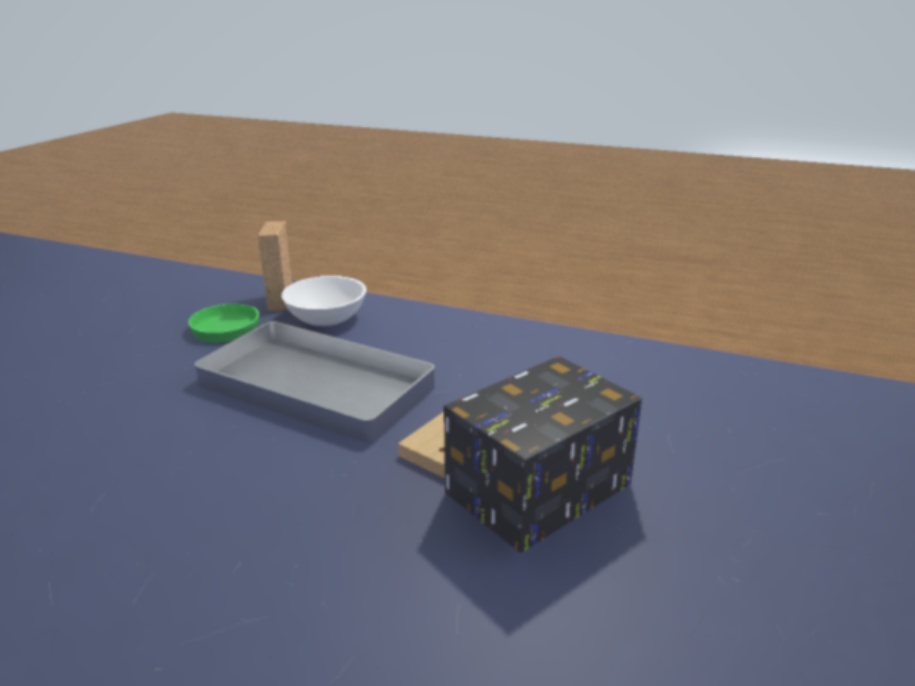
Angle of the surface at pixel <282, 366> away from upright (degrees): 90°
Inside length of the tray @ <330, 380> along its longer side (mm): 215 mm
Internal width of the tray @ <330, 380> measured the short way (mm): 113 mm
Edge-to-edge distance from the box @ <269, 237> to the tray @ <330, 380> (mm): 81 mm
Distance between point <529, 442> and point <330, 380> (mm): 302 mm
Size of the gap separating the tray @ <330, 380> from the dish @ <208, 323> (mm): 29 mm
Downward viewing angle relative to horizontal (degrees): 27°
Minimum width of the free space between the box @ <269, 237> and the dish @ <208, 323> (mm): 23 mm
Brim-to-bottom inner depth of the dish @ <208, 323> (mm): 13 mm
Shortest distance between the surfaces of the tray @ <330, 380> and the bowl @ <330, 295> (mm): 27 mm
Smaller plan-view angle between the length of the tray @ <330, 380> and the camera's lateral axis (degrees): 29°
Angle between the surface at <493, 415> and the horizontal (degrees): 0°
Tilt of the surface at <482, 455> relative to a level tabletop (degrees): 90°
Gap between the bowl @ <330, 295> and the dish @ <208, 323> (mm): 34 mm
